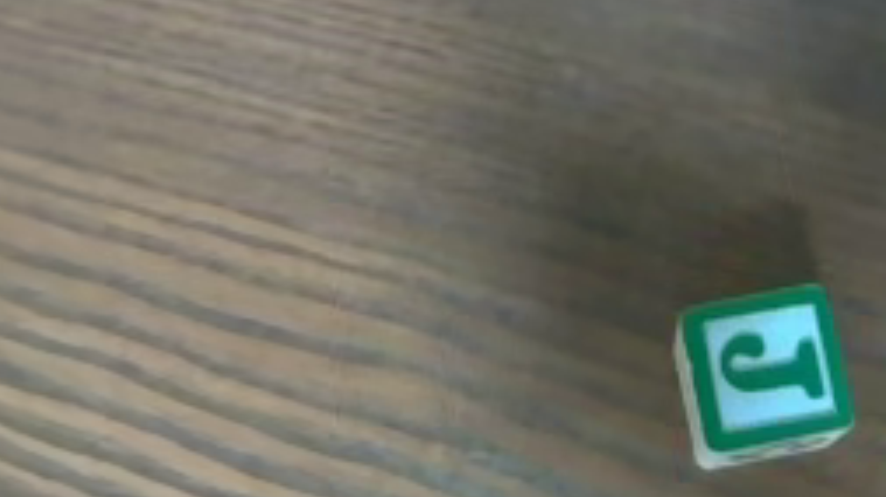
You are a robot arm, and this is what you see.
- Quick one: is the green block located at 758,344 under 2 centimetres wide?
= no
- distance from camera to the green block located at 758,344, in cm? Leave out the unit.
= 22.8
